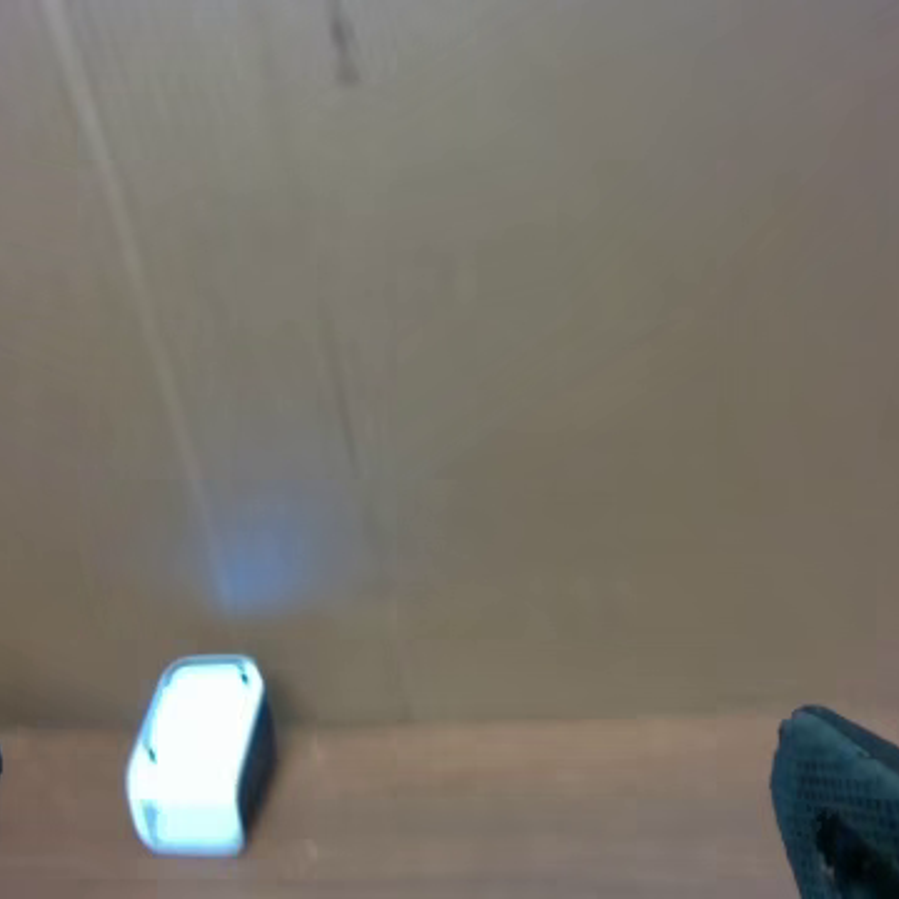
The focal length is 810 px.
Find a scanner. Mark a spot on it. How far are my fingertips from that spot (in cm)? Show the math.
Where the fingertips would meet: at (388, 743), depth ≈ 9.5 cm
Scanner: at (203, 752), depth ≈ 61.3 cm
Forward = object depth − fingertip depth = 61.3 − 9.5 = 51.8 cm
Right of the fingertips ≈ -14.2 cm
Down from the fingertips ≈ 19.8 cm
Distance = √(forward² + right² + down²) = √(51.8² + (-14.2)² + 19.8²) = 57.2 cm
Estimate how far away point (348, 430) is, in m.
0.62
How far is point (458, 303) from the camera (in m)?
0.57
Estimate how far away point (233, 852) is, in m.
0.60
